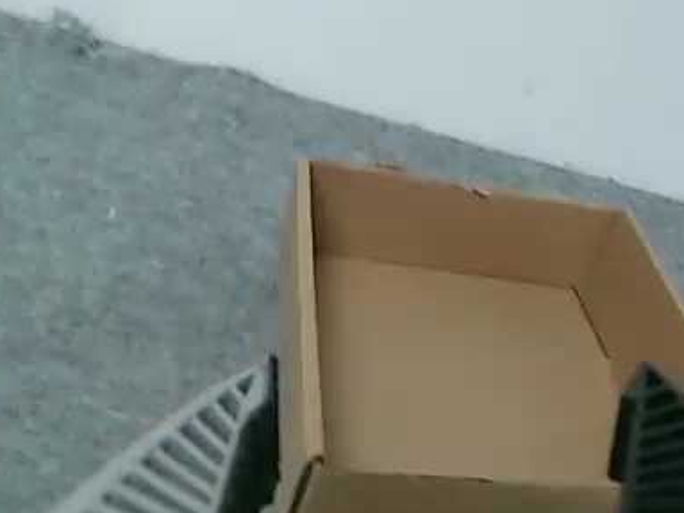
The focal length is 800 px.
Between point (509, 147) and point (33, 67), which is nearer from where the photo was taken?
point (33, 67)

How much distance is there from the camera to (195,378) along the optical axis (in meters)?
0.272

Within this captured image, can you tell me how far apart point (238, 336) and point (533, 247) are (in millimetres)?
151

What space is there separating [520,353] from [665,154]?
0.697 feet

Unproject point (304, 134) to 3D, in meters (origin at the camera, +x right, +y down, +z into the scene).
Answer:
(-0.020, -0.064, 0.427)

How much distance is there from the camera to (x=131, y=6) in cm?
48.8

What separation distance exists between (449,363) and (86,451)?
0.479 feet

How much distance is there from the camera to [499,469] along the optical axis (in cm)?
29.3

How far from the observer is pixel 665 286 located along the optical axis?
0.326 m

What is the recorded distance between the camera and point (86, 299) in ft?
0.940

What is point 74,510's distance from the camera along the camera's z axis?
91 millimetres

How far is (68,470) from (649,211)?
35.2 cm

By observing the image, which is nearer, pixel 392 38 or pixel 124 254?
pixel 124 254

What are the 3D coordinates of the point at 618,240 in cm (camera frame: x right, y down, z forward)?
(12.4, -0.7, 35.5)

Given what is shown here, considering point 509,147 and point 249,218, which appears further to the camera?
point 509,147

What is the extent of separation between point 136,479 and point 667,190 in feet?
1.545

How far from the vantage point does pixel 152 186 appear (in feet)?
1.100

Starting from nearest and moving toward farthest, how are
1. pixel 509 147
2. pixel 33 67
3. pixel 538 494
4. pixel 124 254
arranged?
1. pixel 538 494
2. pixel 124 254
3. pixel 33 67
4. pixel 509 147

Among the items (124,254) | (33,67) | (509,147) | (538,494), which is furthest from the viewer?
(509,147)

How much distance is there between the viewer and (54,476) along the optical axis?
0.240 metres

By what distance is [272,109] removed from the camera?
42.8 cm

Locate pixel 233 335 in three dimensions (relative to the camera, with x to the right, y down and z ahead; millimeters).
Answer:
(-38, 28, 287)

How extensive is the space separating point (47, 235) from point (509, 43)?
277mm
